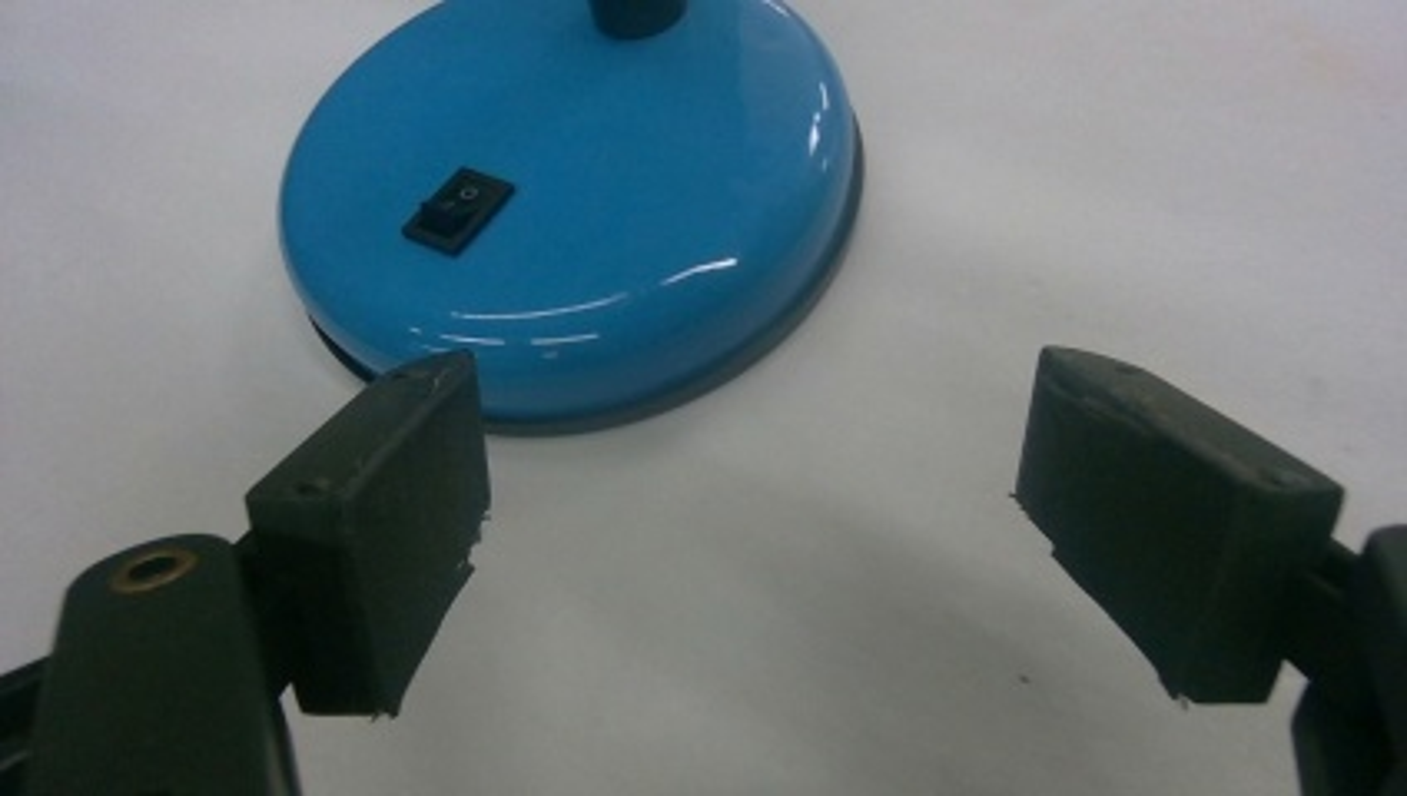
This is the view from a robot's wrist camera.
> The black rocker switch located at (456, 210) — how wide is it in reality (inches)? Answer in JSON.
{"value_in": 0.8}
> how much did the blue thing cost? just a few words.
can't tell from the photo
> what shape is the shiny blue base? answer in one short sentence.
it's round, like a thick disc with a rounded edge.
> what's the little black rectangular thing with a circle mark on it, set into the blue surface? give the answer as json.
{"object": "rocker switch"}
